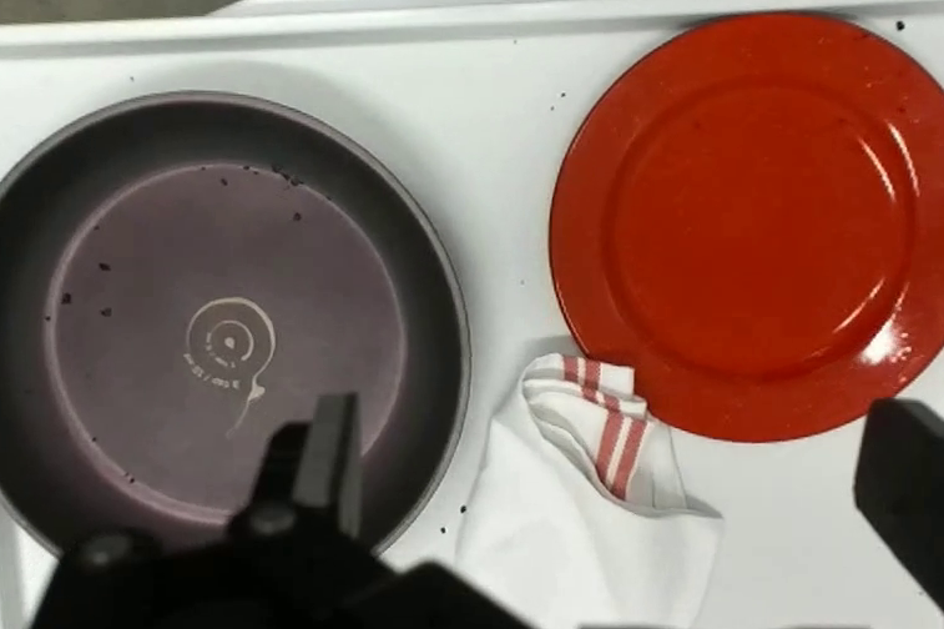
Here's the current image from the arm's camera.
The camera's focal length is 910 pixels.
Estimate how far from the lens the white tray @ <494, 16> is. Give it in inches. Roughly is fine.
~21 in

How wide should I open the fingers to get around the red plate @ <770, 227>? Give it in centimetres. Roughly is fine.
~26 cm

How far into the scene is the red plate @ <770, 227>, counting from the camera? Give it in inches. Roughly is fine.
~22 in

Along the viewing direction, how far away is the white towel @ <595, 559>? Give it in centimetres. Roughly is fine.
~61 cm

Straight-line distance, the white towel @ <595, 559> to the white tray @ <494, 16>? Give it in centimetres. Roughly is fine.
~35 cm

